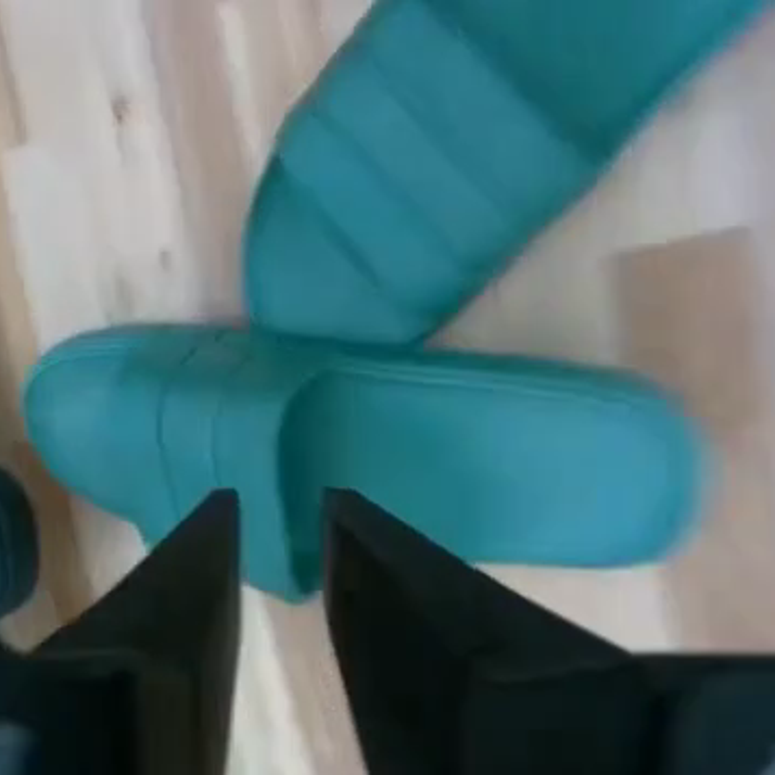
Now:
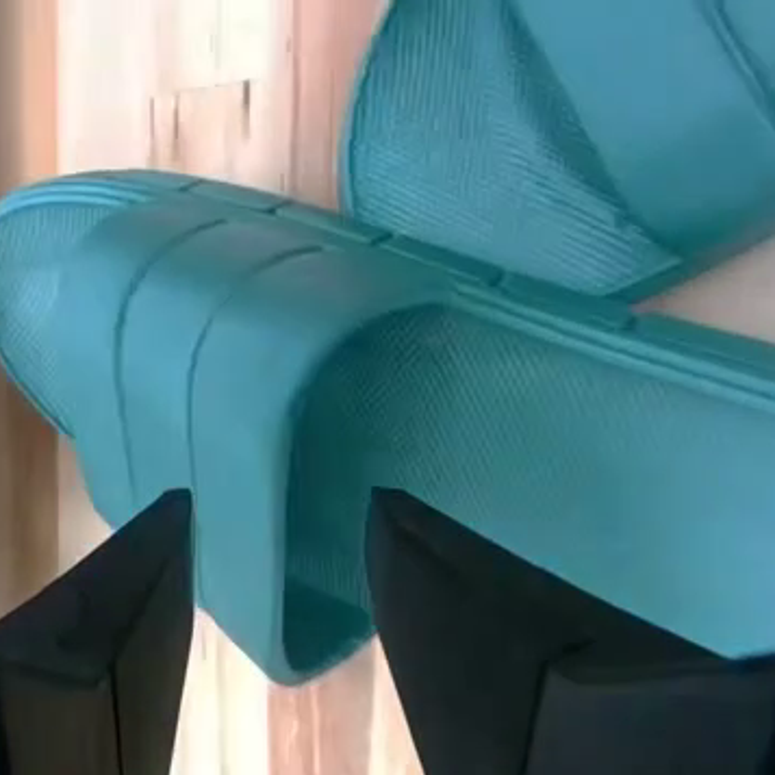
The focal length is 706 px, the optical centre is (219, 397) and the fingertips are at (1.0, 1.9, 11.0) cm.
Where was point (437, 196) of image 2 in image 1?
[304, 308]
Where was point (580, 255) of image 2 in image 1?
[387, 324]
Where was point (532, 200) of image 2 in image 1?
[355, 301]
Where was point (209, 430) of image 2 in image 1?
[229, 471]
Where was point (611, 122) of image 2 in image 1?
[383, 263]
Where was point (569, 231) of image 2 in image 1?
[378, 313]
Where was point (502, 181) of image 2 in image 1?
[337, 294]
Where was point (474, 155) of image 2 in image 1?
[319, 282]
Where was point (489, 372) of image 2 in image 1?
[363, 403]
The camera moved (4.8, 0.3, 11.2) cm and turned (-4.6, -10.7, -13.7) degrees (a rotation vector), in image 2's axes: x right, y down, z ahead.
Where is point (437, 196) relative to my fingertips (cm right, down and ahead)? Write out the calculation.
Match in image 1: (304, 308)
Lens distortion: small
With the camera's turn undone = (304, 308) rotated by (4.6, 10.7, 13.7) degrees = (470, 285)
Disparity in y = 285 - 196 = 89 px
Pixels from centre = 285 - 397 = -112 px
Depth = (focal length · move down - pixels from centre · move ahead) / disparity = (706 · 0.3 - (-112) · 11.2) / 89 = (211.8 - (-1254.4)) / 89 = 1466.2 / 89 = 16.5 cm
Right of the camera = (x - centre x) · depth / focal length = (437 - 219) · 16.5 / 706 = 5.1 cm
Down from the camera = (y - centre y) · depth / focal length = (196 - 397) · 16.5 / 706 = -4.7 cm
From the fingertips = (right, down, depth) - fingertips = (5.1, -4.7, 16.5) - (1.0, 1.9, 11.0) = (4.1, -6.6, 5.5) cm
Between the fingers? no
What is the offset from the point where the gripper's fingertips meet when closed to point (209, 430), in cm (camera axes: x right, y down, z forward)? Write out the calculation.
Match in image 1: (229, 471)
Lens distortion: small
With the camera's turn undone = (229, 471) rotated by (4.6, 10.7, 13.7) degrees = (350, 431)
Disparity in x = 350 - 209 = 141 px
Pixels from centre = 350 - 219 = 131 px
Depth = (focal length · move right - pixels from centre · move ahead) / disparity = (706 · 4.8 - 131 · 11.2) / 141 = (3388.8 - 1467.2) / 141 = 1921.6 / 141 = 13.6 cm
Right of the camera = (x - centre x) · depth / focal length = (209 - 219) · 13.6 / 706 = -0.2 cm
Down from the camera = (y - centre y) · depth / focal length = (430 - 397) · 13.6 / 706 = 0.6 cm
From the fingertips = (right, down, depth) - fingertips = (-0.2, 0.6, 13.6) - (1.0, 1.9, 11.0) = (-1.2, -1.3, 2.6) cm
Between the fingers? no
